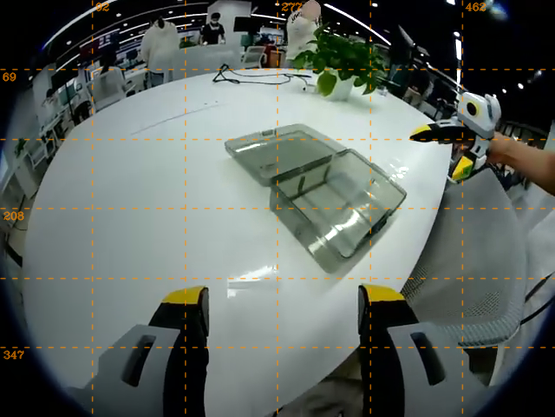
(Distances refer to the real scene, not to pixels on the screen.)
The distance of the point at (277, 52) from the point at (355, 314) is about 477.1 cm.
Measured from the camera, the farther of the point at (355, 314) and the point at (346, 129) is the point at (346, 129).
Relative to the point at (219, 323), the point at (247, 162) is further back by 9.4 cm.
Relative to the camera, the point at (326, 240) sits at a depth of 15.5 cm.
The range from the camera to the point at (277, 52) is 312.8 cm.
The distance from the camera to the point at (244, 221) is 20.9 cm.
